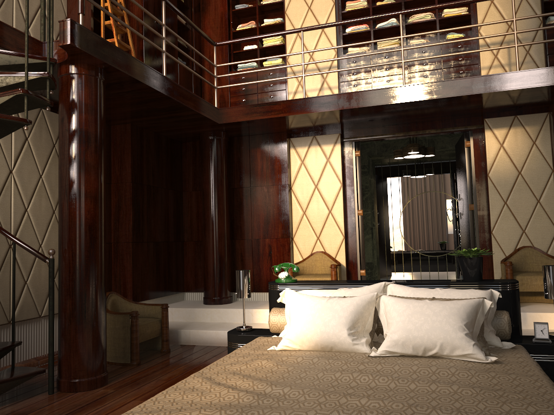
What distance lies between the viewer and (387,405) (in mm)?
1547

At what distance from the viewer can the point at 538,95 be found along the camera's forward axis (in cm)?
438

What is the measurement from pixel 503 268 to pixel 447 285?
1.85 meters

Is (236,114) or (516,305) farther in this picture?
(236,114)

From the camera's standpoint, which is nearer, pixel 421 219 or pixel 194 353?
pixel 194 353

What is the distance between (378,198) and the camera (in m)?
7.12

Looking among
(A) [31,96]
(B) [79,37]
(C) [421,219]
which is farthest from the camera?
(C) [421,219]

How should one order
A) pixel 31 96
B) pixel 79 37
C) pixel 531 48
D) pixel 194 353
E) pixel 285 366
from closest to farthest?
pixel 285 366 → pixel 31 96 → pixel 79 37 → pixel 194 353 → pixel 531 48

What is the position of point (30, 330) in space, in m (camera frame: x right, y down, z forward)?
(-2.00, 1.00, 3.89)

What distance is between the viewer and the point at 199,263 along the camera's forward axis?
18.8 feet

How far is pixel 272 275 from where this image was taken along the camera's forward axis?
5.45 meters

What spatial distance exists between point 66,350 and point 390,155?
16.7 feet

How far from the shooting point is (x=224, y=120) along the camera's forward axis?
5.04 meters

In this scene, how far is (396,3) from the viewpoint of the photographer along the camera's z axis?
5.45 metres

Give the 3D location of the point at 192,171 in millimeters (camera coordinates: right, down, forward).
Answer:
(-1025, -445, 5843)

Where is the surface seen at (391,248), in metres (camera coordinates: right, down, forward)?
(1.68, 0.61, 7.02)

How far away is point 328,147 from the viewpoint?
5.43 m

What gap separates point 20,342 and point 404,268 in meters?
5.17

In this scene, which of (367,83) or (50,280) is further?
(367,83)

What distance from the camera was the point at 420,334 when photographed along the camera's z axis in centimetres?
218

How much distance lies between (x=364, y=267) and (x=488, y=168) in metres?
1.67

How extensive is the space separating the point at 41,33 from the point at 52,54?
0.35 m

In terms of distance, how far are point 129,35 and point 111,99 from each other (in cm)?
85
